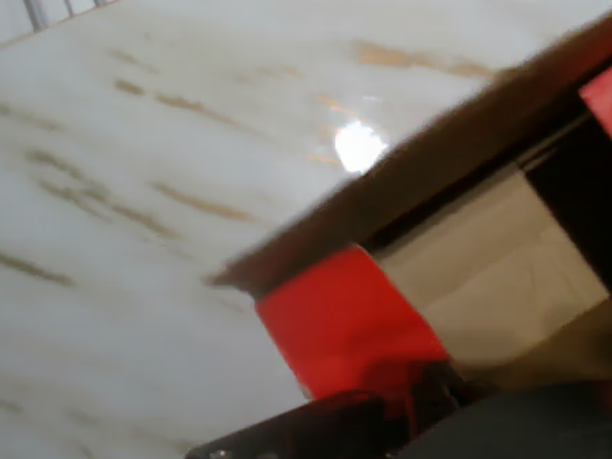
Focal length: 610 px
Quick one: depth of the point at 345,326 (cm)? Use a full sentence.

The depth of the point at 345,326 is 24.5 cm.

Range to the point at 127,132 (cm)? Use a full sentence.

From the lens, the point at 127,132 is about 41.5 cm away.

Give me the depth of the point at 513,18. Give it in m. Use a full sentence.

In camera coordinates, the point at 513,18 has a depth of 0.392 m.

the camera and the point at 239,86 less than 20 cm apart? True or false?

false

